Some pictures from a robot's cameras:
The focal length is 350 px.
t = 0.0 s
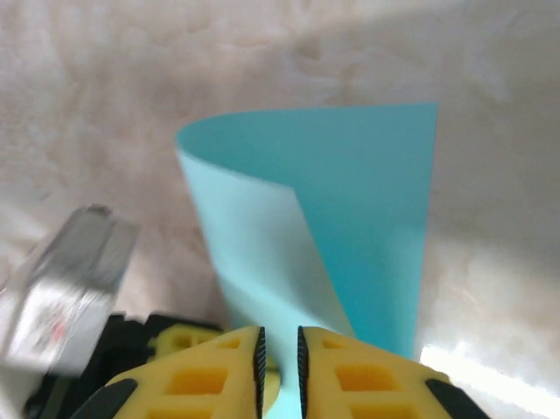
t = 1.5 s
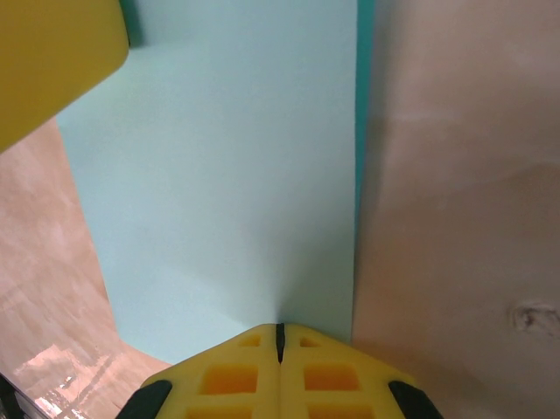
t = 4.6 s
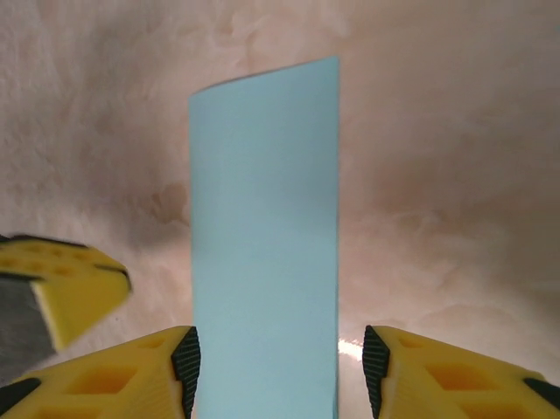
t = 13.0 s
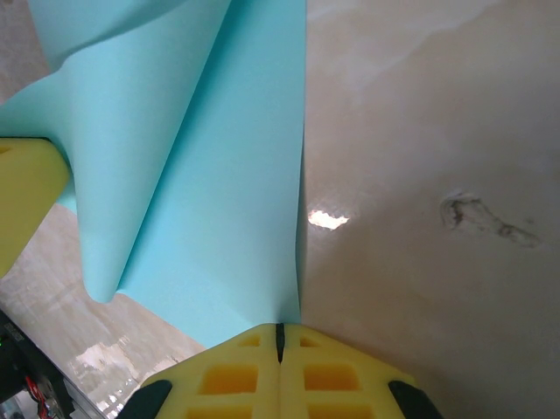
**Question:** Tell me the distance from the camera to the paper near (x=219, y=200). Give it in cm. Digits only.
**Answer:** 9.0

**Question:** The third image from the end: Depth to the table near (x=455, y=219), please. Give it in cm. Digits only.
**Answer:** 6.1

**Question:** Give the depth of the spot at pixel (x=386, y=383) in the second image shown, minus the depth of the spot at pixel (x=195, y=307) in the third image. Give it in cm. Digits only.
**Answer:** -14.9

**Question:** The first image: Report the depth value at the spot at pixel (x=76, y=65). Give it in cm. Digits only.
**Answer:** 26.6

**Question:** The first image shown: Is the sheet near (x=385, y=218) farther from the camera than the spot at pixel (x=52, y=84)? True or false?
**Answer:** false

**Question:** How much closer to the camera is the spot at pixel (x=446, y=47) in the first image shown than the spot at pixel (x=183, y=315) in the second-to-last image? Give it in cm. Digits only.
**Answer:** 10.9

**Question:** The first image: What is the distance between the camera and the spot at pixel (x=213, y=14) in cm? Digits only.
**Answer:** 17.3

